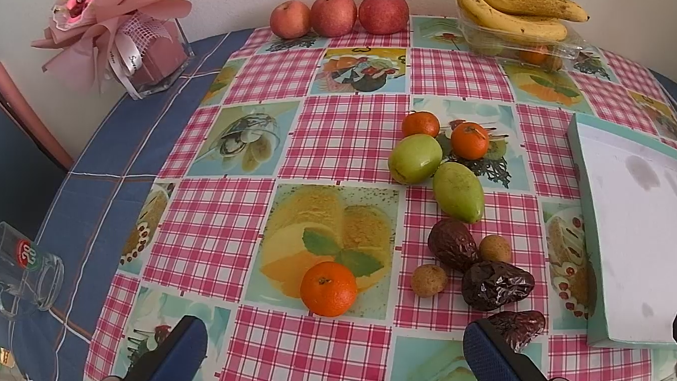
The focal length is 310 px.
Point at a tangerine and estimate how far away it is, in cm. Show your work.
Pixel: (328, 290)
Opposite edges: (302, 280), (355, 298)
Size in pixels = sqrt((355 - 302)**2 + (298 - 280)**2) = 56 px
True size ~ 3.8 cm
Depth = focal length * true size / size in pixels = 310 * 3.8 / 56 = 21.0 cm
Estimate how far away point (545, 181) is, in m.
0.242
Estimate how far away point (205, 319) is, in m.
0.239
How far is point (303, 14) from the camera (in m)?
0.412
